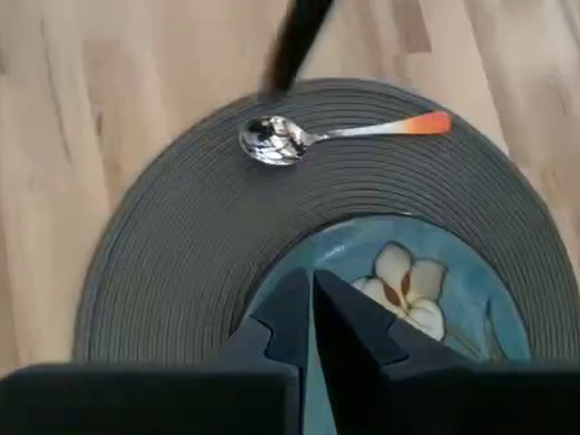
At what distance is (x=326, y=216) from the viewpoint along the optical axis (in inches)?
10.65

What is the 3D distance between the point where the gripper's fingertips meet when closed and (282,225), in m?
0.15

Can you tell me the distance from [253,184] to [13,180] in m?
0.14

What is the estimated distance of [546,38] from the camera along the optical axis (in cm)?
36.1

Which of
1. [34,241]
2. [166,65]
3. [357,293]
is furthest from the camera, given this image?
[166,65]

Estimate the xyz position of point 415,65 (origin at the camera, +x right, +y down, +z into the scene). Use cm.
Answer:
(10.0, -12.1, 31.6)

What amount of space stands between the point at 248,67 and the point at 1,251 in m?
0.19

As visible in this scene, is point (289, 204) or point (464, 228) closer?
point (289, 204)

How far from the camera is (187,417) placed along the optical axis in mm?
35

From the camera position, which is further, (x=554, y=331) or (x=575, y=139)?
(x=575, y=139)

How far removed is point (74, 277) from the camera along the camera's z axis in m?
0.22

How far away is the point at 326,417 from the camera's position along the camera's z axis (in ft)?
0.81

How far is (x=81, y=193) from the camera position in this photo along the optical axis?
23.1 cm

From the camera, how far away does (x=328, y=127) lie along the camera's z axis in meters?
0.28

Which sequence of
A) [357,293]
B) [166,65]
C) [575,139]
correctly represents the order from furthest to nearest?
[575,139]
[166,65]
[357,293]

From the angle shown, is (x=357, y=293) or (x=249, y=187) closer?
(x=357, y=293)

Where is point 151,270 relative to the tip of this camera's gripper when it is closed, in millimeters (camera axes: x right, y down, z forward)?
(-91, 12, 124)

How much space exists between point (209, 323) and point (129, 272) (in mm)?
57

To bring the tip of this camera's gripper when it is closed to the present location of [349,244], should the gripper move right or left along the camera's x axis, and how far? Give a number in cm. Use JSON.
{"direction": "right", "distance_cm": 3.3}

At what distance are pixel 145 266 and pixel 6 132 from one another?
11.4 centimetres

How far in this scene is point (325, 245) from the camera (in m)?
0.26

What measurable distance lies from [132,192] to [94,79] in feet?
0.26

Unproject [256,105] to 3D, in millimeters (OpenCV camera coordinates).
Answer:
(-23, -77, 270)

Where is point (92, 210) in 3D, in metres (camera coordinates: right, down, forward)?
(-0.119, -0.004, 0.231)

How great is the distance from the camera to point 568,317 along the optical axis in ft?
1.03

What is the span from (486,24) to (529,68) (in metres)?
0.06

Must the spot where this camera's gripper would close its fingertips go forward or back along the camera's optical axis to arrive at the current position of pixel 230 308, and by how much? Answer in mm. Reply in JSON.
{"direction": "forward", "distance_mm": 133}
